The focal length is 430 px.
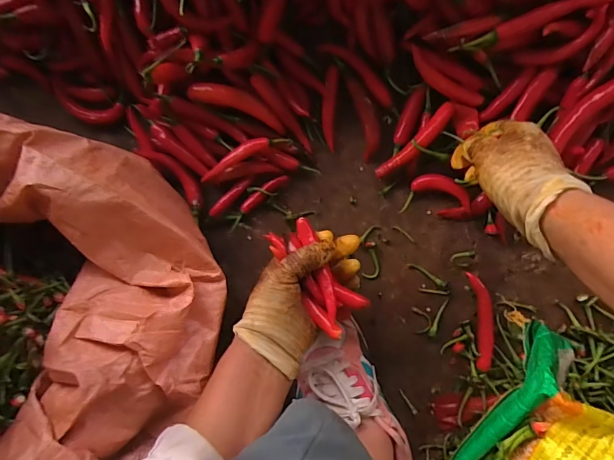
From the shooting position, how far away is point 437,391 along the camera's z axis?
0.482 metres

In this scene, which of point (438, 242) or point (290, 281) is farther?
point (438, 242)

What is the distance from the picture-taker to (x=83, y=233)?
1.253 feet

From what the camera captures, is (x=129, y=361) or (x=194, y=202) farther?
(x=194, y=202)

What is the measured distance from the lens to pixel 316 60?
1.607 ft

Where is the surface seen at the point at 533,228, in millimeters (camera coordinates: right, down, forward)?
(169, -1, 316)

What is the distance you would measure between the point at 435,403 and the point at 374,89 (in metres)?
0.361

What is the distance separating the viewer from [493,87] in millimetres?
454

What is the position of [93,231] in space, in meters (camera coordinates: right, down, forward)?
(-0.193, 0.002, 0.385)

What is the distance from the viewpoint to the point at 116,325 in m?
0.368

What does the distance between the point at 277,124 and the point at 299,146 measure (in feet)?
0.115

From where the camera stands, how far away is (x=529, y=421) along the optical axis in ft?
1.074

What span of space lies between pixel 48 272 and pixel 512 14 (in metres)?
0.548

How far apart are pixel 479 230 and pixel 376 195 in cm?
12.2

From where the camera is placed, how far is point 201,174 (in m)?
0.498

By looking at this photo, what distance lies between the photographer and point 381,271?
1.614 ft

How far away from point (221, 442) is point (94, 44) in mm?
430

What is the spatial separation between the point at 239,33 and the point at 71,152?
21.6 centimetres

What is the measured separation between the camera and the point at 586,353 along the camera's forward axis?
457 mm

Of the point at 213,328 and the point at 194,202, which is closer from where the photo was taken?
the point at 213,328

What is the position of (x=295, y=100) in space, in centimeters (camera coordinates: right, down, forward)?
(-1.3, -14.8, 48.3)

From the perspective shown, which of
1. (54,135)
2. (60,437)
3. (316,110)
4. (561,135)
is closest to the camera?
(60,437)

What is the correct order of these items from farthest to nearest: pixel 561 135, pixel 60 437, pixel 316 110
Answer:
pixel 316 110
pixel 561 135
pixel 60 437
